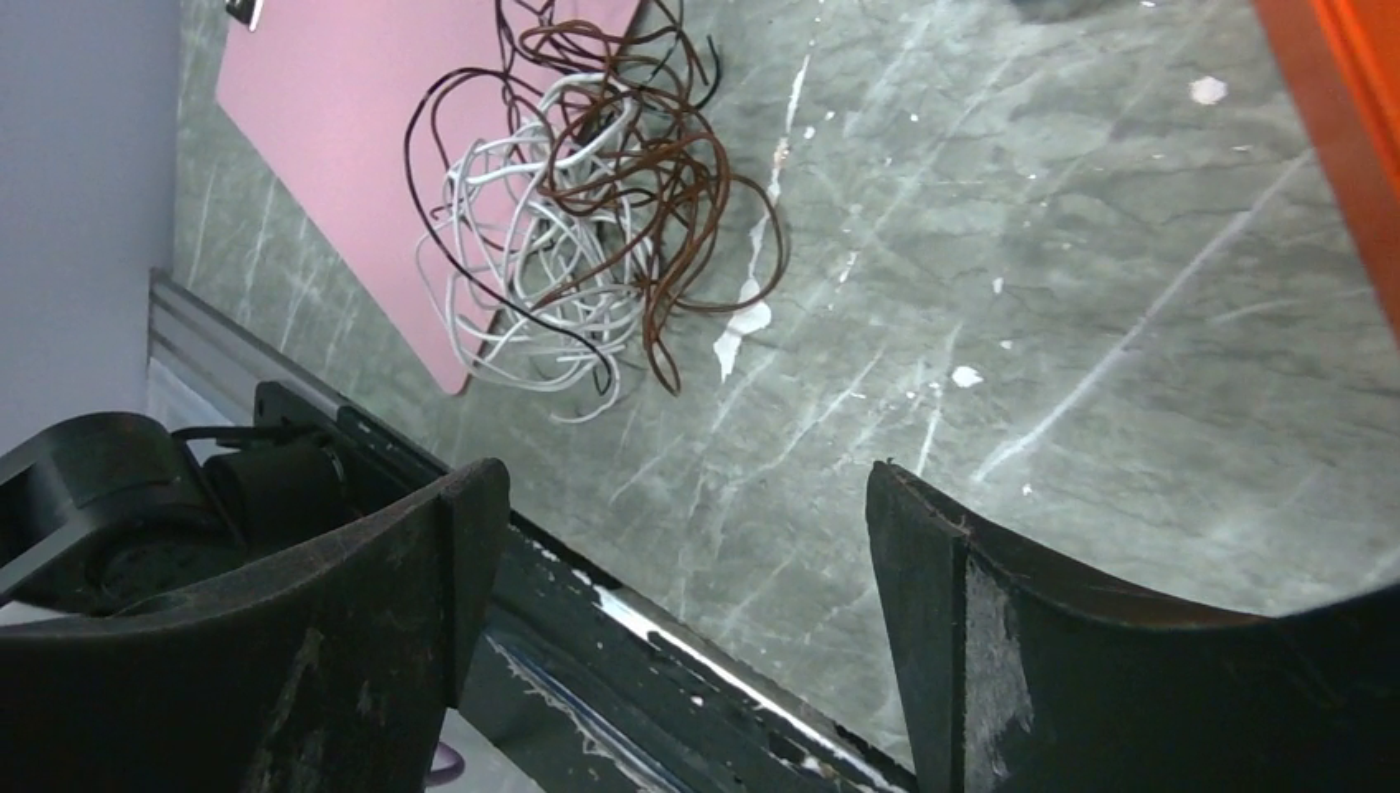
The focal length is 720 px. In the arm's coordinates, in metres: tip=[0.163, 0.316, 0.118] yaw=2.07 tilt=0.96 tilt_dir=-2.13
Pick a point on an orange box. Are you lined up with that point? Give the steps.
Orange box: pixel (1334, 37)
Spot straight below the gripper: (883, 428)
Gap right in the image ≈ 0.108 m
Gap up in the image ≈ 0.096 m
Image right, in the arm's axes = (cos(yaw), sin(yaw)) = (cos(2.07), sin(2.07)) = (-0.479, 0.878)
Image up, in the arm's axes = (-sin(yaw), cos(yaw)) = (-0.878, -0.479)
Move = gap right * image right + gap up * image up = 0.108 * (-0.479, 0.878) + 0.096 * (-0.878, -0.479) = (-0.136, 0.049) m
Goal = tip + move = (0.163, 0.316) + (-0.136, 0.049) = (0.027, 0.365) m
Length of the move = sqrt((-0.136)^2 + 0.049^2) = 0.145 m
Lined up (within 0.02 m)? 0.145 >= 0.02, so no
